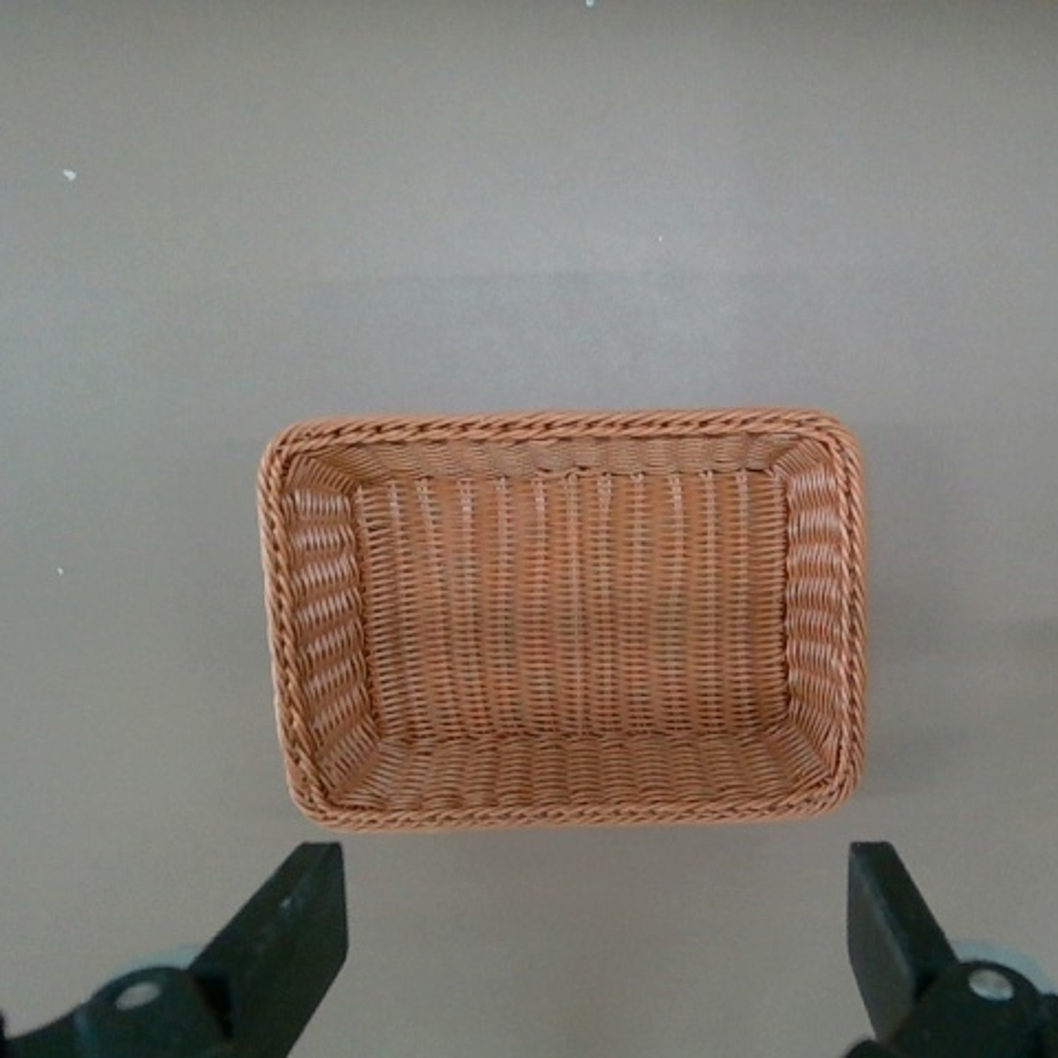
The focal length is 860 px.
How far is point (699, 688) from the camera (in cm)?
55.7
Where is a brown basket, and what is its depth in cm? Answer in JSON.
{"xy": [554, 616], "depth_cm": 54.9}
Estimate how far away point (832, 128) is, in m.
0.520
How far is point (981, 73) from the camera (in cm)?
51.9
